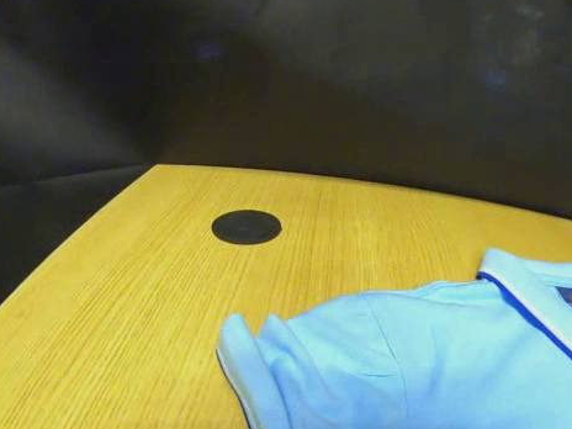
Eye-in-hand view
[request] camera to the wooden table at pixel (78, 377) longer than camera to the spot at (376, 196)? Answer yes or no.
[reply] No
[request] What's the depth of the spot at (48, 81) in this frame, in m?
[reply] 0.337 m
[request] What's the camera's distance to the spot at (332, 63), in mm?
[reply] 335 mm
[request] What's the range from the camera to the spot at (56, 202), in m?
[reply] 0.390 m
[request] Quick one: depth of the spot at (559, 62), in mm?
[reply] 287 mm
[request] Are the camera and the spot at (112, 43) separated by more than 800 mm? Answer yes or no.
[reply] No
